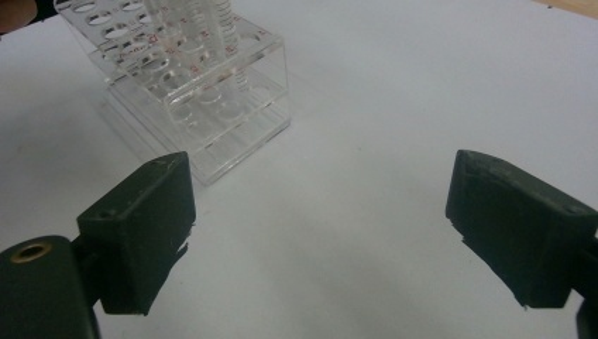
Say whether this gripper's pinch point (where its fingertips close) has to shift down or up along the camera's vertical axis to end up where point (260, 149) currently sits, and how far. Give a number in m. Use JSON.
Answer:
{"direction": "up", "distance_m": 0.021}

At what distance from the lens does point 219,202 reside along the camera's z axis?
0.650ft

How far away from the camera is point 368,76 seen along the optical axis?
0.868 ft

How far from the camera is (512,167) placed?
0.08 m

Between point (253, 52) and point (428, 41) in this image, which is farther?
point (428, 41)

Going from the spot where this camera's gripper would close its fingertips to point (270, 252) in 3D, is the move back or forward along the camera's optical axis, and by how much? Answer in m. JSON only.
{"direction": "forward", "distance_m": 0.065}

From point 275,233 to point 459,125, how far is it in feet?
0.52

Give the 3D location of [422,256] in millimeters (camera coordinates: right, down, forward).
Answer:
(70, 49, 172)

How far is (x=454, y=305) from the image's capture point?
0.16 m

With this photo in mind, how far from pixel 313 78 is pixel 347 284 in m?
0.17

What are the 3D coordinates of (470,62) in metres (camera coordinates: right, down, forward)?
(0.153, -0.095, 0.271)

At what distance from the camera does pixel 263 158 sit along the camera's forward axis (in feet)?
0.71

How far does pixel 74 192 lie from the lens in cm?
20.6

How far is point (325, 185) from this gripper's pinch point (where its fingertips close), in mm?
91

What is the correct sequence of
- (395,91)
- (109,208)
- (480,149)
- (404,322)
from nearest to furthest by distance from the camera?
(109,208), (404,322), (480,149), (395,91)

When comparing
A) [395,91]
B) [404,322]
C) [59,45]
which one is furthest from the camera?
[59,45]

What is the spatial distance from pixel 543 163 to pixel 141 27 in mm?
283

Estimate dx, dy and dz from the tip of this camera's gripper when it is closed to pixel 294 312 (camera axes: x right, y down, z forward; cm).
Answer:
(-1.1, 6.8, 4.6)

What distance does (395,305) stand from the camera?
158mm

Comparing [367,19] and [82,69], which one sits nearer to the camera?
[82,69]

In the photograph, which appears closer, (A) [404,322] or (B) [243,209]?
(A) [404,322]

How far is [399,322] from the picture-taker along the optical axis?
15.3cm

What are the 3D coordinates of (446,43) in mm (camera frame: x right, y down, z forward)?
(141, -120, 290)

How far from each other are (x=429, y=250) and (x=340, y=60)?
0.604 ft

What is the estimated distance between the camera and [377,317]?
0.15 m

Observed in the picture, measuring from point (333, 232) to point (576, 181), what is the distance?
6.36 inches

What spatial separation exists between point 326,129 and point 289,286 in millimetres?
117
